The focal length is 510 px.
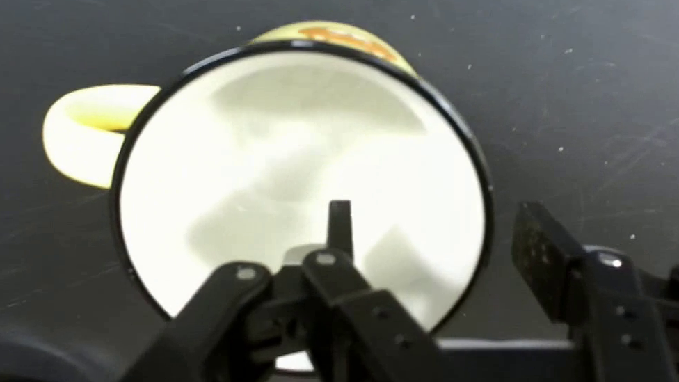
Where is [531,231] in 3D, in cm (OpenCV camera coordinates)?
(5.8, 1.2, 15.4)

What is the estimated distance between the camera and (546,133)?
205 mm

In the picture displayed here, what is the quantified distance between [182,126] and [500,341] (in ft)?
0.654

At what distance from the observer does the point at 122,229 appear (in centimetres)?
12.8

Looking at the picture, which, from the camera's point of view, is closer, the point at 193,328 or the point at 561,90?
the point at 193,328

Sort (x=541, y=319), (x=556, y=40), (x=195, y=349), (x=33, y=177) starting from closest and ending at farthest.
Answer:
(x=195, y=349) < (x=556, y=40) < (x=33, y=177) < (x=541, y=319)

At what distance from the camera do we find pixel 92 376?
10.62 inches

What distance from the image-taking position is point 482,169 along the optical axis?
0.118 metres

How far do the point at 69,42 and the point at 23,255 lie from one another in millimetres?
105

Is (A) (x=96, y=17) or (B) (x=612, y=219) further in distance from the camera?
(B) (x=612, y=219)

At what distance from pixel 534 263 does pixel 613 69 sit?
93 millimetres

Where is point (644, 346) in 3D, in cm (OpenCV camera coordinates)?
(5.1, 2.6, 8.6)

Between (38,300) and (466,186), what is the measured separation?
22.4cm

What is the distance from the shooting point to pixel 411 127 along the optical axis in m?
0.117

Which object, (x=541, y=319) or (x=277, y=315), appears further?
(x=541, y=319)

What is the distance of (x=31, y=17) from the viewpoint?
0.192 m

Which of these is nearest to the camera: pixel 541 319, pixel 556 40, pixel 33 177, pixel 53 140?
pixel 53 140

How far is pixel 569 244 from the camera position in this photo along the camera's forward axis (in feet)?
0.442

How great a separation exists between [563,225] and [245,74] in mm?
168

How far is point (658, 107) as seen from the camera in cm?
20.0

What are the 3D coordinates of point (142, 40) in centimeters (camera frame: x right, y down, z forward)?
(-7.5, -5.7, 19.4)

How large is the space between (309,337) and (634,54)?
163mm

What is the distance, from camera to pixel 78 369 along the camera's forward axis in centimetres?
26.8
